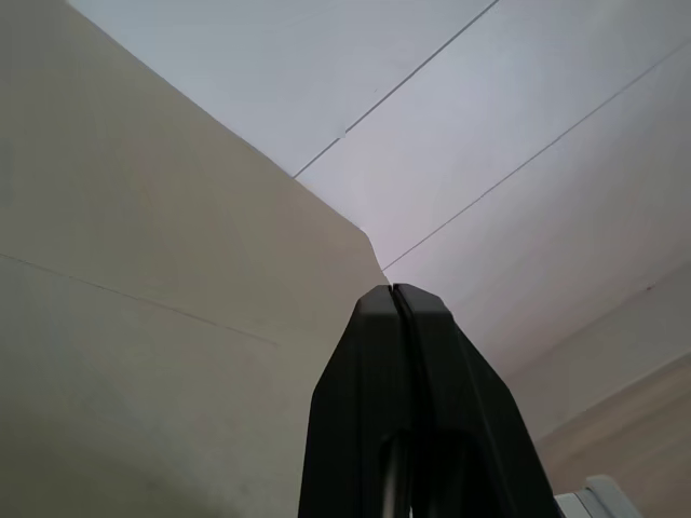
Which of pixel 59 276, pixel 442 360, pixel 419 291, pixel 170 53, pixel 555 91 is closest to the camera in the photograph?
pixel 442 360

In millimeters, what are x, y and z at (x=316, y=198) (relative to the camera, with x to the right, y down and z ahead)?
(-53, -116, 788)

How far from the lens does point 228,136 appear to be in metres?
0.615

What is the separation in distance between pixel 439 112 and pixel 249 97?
1.095 ft

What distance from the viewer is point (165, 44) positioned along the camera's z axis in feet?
1.659

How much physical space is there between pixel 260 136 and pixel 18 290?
0.481m

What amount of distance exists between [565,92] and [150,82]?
0.731 m

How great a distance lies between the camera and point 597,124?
33.94 inches

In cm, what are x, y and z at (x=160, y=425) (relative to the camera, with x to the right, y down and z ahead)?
(-9.9, 8.8, 22.6)

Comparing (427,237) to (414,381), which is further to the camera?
(427,237)

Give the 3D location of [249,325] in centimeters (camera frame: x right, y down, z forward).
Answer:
(-7.9, 5.4, 35.4)

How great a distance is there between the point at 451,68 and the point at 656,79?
475mm

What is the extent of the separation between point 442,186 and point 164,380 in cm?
73.3

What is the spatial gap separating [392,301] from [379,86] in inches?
25.34

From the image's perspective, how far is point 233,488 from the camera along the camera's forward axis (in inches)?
9.44

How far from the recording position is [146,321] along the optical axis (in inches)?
10.38

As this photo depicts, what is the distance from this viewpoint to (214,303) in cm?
33.3

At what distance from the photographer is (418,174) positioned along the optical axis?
0.829 meters

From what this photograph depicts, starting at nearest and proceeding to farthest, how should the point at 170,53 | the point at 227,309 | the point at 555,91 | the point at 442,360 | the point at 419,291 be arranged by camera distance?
the point at 442,360, the point at 419,291, the point at 227,309, the point at 170,53, the point at 555,91

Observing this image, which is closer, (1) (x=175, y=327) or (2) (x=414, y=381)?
(2) (x=414, y=381)

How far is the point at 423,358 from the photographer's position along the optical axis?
0.223ft

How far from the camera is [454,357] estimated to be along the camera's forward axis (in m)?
0.068
